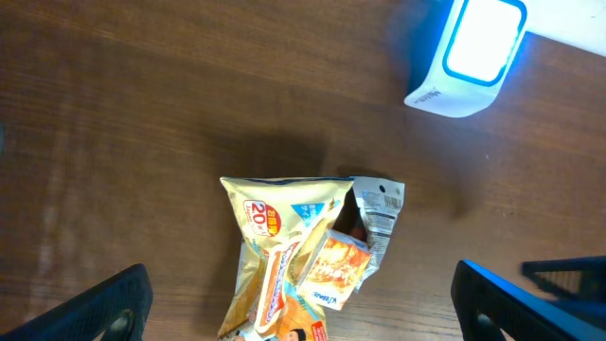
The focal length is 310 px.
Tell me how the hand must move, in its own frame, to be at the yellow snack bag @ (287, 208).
Left by 0.015m; down by 0.085m; forward by 0.170m

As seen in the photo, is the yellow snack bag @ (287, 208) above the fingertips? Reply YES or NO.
YES

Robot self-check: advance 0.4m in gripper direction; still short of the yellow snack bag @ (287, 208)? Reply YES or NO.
NO

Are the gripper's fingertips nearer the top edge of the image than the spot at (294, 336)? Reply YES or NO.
YES

